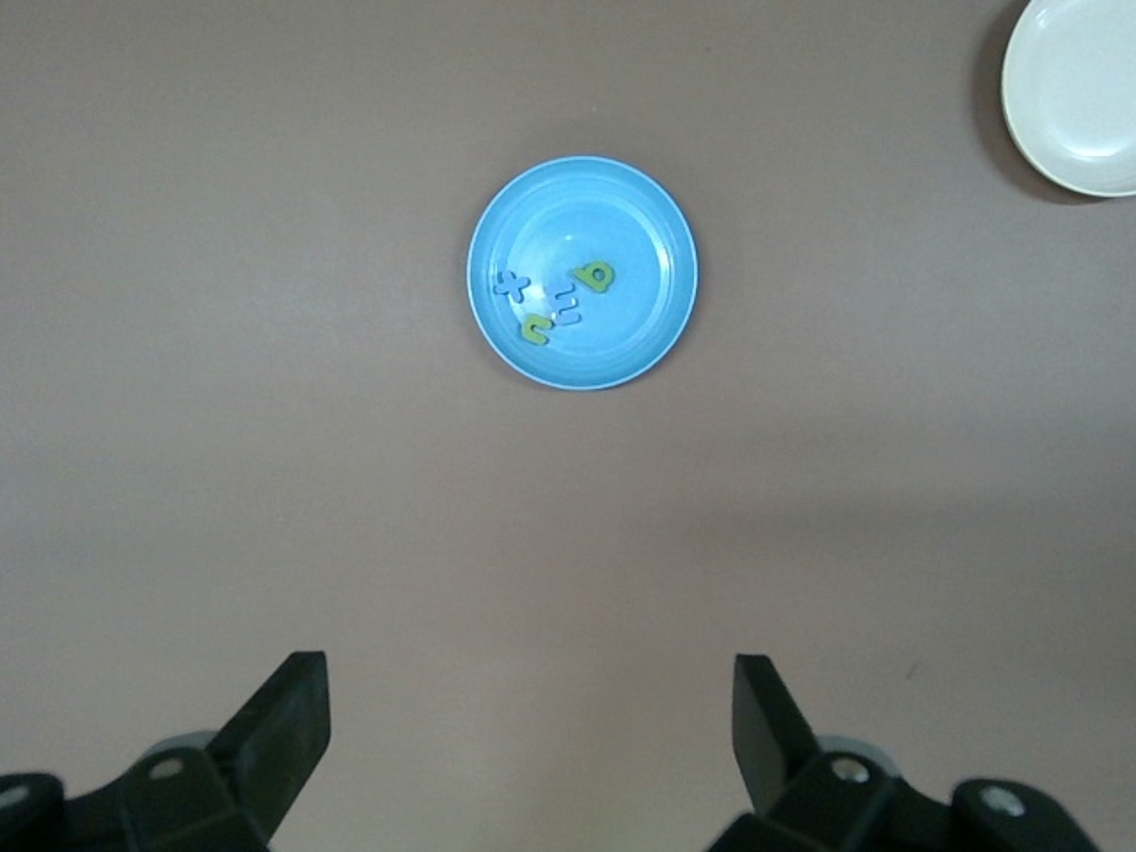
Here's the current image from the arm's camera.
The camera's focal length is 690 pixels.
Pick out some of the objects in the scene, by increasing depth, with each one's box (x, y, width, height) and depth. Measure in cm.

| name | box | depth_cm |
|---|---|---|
| white plate | [1003, 0, 133, 197] | 58.1 |
| green foam letter | [572, 261, 44, 32] | 61.1 |
| blue plate | [467, 156, 231, 234] | 61.2 |
| blue plus sign | [493, 272, 38, 32] | 61.4 |

